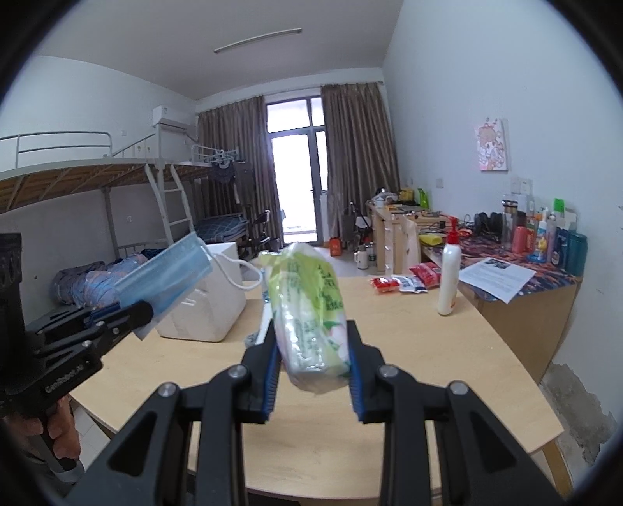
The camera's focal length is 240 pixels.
Say the depth of the tissue pack near [311, 315].
Options: 0.06 m | 0.10 m
0.10 m
If you measured from the camera, would the surface at [310, 162] or the surface at [465, 280] be closer?
Options: the surface at [310, 162] | the surface at [465, 280]
the surface at [465, 280]
What's the as-the-crow-flies distance from the tissue pack near [311, 315] to the surface at [310, 162]?
Options: 15.22 m | 7.76 m | 3.95 m | 2.01 m
3.95 m
Looking at this photo, what's the depth of the surface at [173, 132]?
Options: 1.36 m | 6.32 m | 2.93 m
2.93 m
Is the gap between the camera and the surface at [169, 296] smaller than 0.08 m?
Options: No | Yes
No
Report the depth value at the surface at [387, 97].
Options: 5.12 m | 3.00 m
3.00 m
What distance separates the surface at [161, 235] from the surface at [391, 166]?
Options: 1.24 m | 2.51 m | 3.57 m | 1.77 m
3.57 m
What's the depth of the surface at [391, 166] in this frame?
Options: 33.71 m | 3.30 m | 7.16 m | 15.54 m
3.30 m
